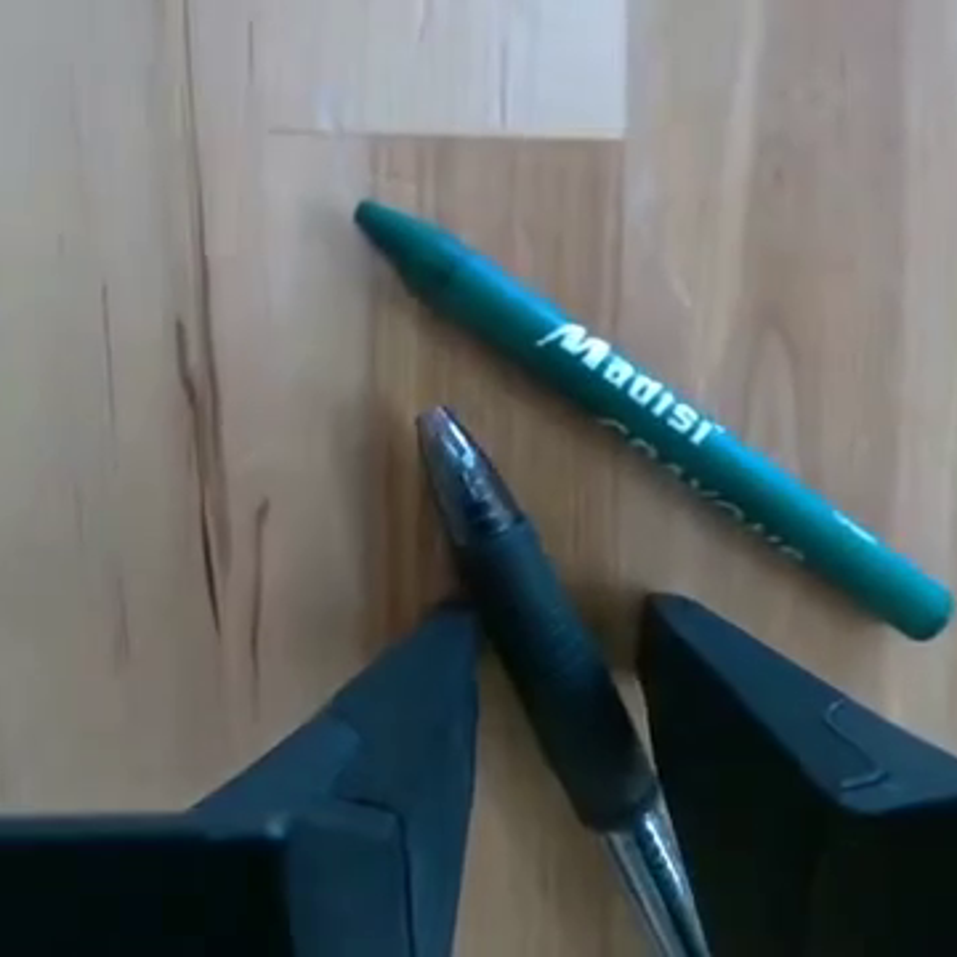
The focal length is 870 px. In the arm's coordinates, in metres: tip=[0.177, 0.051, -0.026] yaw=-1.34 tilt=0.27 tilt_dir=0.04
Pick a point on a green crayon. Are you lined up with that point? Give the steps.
Green crayon: at (647, 418)
Going straight down, the gripper lands at: (554, 631)
Error right in the image ≈ 0.007 m
Error up in the image ≈ 0.027 m
Image right, in the arm's axes = (cos(yaw), sin(yaw)) = (cos(-1.34), sin(-1.34)) = (0.229, -0.973)
Image up, in the arm's axes = (-sin(yaw), cos(yaw)) = (0.973, 0.229)
Move = error right × image right + error up × image up = 0.007 × (0.229, -0.973) + 0.027 × (0.973, 0.229) = (0.028, -0.001) m
Target = tip + move = (0.177, 0.051) + (0.028, -0.001) = (0.205, 0.050) m
Length of the move = √(0.028² + (-0.001)²) = 0.028 m
Lined up (within 0.02 m)? 0.028 ≥ 0.02, so no
